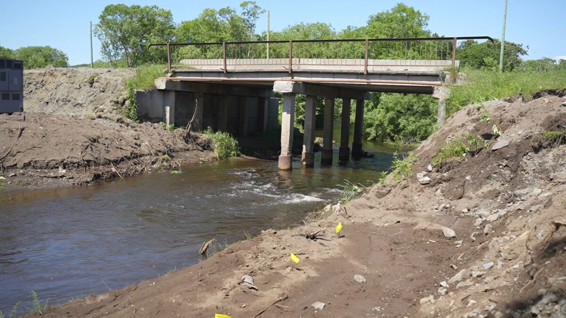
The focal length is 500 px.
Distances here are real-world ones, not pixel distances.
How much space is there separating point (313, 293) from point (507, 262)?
2.16 metres

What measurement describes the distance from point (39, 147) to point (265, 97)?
14.3 meters

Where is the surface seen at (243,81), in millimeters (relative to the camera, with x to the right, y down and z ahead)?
(-1633, -3226, 20797)

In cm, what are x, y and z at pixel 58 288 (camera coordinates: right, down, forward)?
(-333, 192, 744)

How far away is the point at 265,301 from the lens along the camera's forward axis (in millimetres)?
5551

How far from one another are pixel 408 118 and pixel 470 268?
2518 centimetres

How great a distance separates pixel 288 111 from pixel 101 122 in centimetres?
770

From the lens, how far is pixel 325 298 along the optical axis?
5.62 metres

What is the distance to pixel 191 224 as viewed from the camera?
1133 centimetres

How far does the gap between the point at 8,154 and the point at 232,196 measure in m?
7.13

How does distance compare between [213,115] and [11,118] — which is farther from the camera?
[213,115]

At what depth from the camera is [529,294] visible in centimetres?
444

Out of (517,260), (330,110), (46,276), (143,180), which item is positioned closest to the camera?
(517,260)

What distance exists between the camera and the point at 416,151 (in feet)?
36.7

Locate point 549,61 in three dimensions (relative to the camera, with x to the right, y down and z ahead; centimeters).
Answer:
(1434, -525, 2697)

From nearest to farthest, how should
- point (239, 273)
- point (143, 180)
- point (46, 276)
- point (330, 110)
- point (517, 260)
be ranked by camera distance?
point (517, 260) < point (239, 273) < point (46, 276) < point (143, 180) < point (330, 110)

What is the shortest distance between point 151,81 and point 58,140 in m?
7.26

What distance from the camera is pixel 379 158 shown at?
25.1 metres

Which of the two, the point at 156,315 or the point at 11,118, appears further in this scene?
the point at 11,118

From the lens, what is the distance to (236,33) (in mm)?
45625

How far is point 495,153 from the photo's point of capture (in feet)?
29.5

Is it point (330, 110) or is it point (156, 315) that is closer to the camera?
point (156, 315)

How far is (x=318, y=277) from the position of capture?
6.15 m
